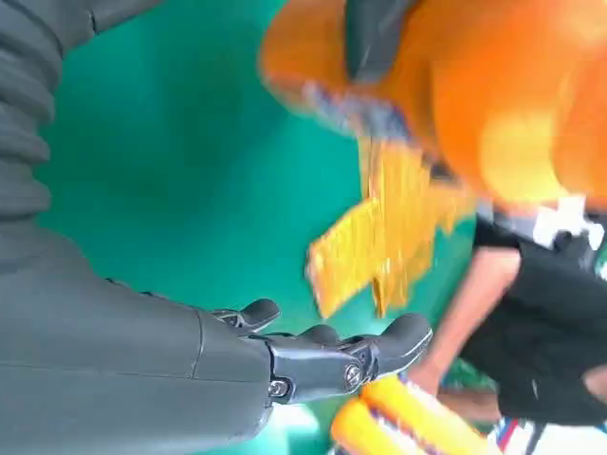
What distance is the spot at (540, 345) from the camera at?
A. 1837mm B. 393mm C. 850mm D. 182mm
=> C.
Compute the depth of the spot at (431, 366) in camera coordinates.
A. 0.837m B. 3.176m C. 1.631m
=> A.
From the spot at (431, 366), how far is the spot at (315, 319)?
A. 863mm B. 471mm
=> B.
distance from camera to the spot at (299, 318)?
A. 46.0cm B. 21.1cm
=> A.
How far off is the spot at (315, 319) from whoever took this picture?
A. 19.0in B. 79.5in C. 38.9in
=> A.
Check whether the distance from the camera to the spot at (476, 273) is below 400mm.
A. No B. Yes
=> A.
